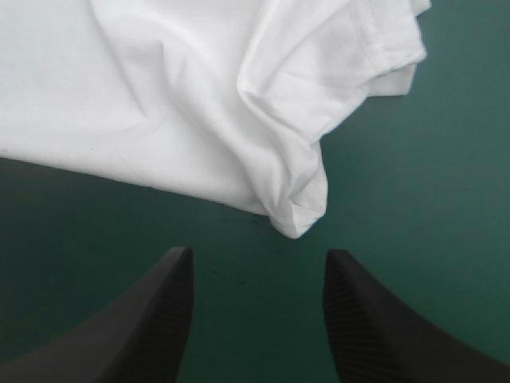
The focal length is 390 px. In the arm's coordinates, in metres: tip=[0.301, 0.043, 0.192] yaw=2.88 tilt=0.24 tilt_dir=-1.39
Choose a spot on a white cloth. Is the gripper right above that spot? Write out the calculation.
White cloth: at (204, 99)
Going straight down, the gripper lands at: (275, 199)
Gap right in the picture ~ -0.044 m
Gap up in the picture ~ 0.057 m
Picture right, in the arm's axes = (cos(yaw), sin(yaw)) = (cos(2.88), sin(2.88)) = (-0.966, 0.259)
Picture up, in the arm's axes = (-sin(yaw), cos(yaw)) = (-0.259, -0.966)
Move = gap right * picture right + gap up * picture up = -0.044 * (-0.966, 0.259) + 0.057 * (-0.259, -0.966) = (0.028, -0.066) m
New position = tip + move = (0.301, 0.043) + (0.028, -0.066) = (0.329, -0.023) m
Length of the move = sqrt(0.028**2 + (-0.066)**2) = 0.072 m
Lined up (within 0.02 m)? 0.072 >= 0.02, so no
